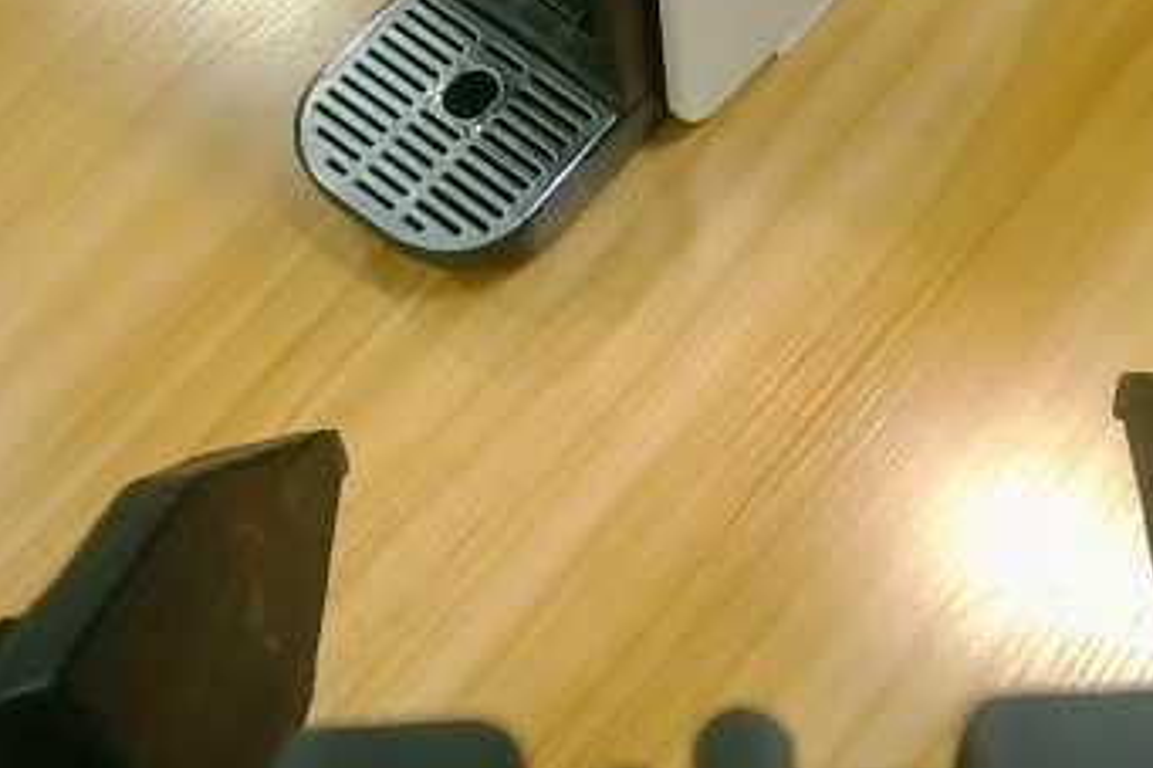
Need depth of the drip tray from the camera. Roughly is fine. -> Looks like 31 centimetres.
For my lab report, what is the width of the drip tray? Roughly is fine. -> Maybe 8 centimetres.
